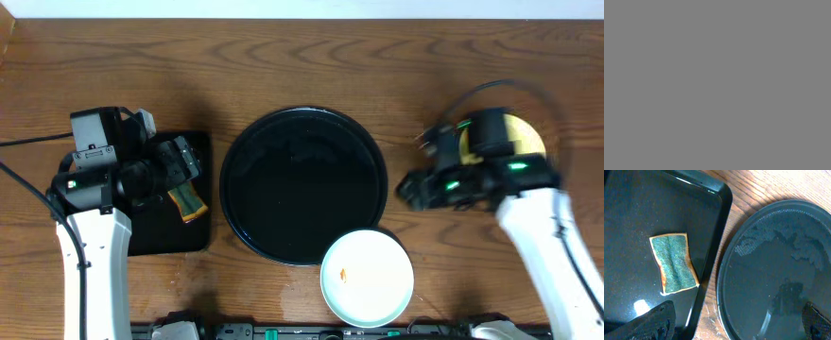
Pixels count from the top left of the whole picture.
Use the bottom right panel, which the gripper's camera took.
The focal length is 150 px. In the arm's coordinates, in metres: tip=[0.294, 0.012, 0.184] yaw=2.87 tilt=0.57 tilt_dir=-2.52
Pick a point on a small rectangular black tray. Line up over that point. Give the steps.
Small rectangular black tray: pixel (619, 222)
Going straight down, the gripper lands at: (697, 271)
Gap right in the picture ≈ -0.114 m
Gap up in the picture ≈ 0.078 m
Picture right, in the arm's axes = (cos(yaw), sin(yaw)) = (cos(2.87), sin(2.87)) = (-0.963, 0.268)
Picture up, in the arm's axes = (-sin(yaw), cos(yaw)) = (-0.268, -0.963)
Move = gap right × picture right + gap up × picture up = -0.114 × (-0.963, 0.268) + 0.078 × (-0.268, -0.963) = (0.089, -0.106) m
New position = tip + move = (0.294, 0.012) + (0.089, -0.106) = (0.383, -0.094) m
Distance to move = √(0.089² + (-0.106)²) = 0.138 m
Lined up before moving (within 0.02 m)? 0.138 ≥ 0.02, so no
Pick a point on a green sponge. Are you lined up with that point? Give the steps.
Green sponge: pixel (674, 263)
Going straight down, the gripper lands at: (697, 271)
Gap right in the picture ≈ -0.037 m
Gap up in the picture ≈ 0.017 m
Picture right, in the arm's axes = (cos(yaw), sin(yaw)) = (cos(2.87), sin(2.87)) = (-0.963, 0.268)
Picture up, in the arm's axes = (-sin(yaw), cos(yaw)) = (-0.268, -0.963)
Move = gap right × picture right + gap up × picture up = -0.037 × (-0.963, 0.268) + 0.017 × (-0.268, -0.963) = (0.031, -0.026) m
New position = tip + move = (0.294, 0.012) + (0.031, -0.026) = (0.325, -0.014) m
Distance to move = √(0.031² + (-0.026)²) = 0.040 m
Lined up (within 0.02 m)? 0.040 ≥ 0.02, so no
